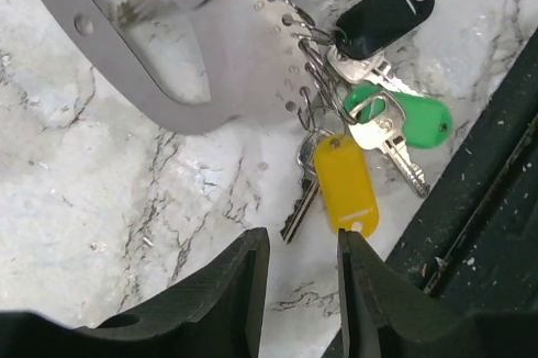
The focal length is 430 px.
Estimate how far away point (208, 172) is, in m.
0.188
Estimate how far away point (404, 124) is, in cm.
19.0
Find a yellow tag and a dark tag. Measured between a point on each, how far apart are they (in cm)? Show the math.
Yellow tag: pixel (338, 160), depth: about 17.9 cm
Dark tag: pixel (388, 14), depth: about 18.3 cm
Offset in the image plane: about 6.6 cm
Depth offset = 18.3 - 17.9 = 0.4 cm
Distance = sqrt(offset in the image plane^2 + depth offset^2) = sqrt(6.6^2 + 0.4^2) = 6.6 cm
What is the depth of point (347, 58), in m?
0.187
